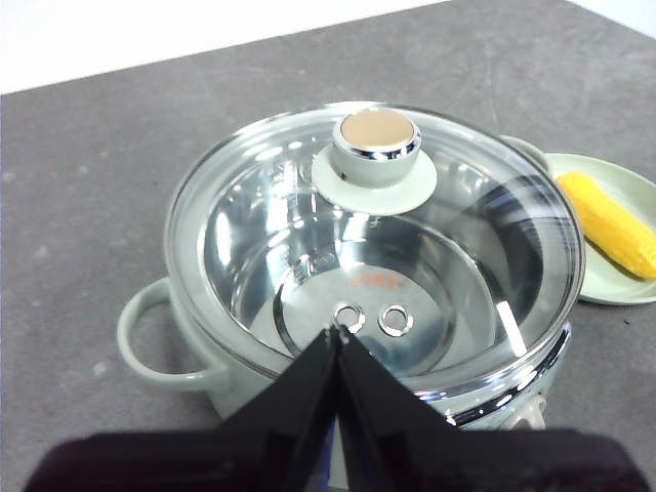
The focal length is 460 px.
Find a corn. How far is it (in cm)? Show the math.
Position in the image: (611, 226)
Edges: (594, 242), (623, 208)
Size in the image = √((623 − 594)² + (242 − 208)²) = 45 px
True size ≈ 4.3 cm
Distance = focal length × true size ÷ size in the image = 460 × 4.3 ÷ 45 = 44.0 cm
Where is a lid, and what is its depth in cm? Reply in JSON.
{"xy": [454, 274], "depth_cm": 33.2}
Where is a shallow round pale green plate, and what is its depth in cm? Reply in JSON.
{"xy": [609, 284], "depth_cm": 41.7}
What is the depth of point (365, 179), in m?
0.239
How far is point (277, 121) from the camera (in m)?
0.335
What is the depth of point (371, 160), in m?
0.227
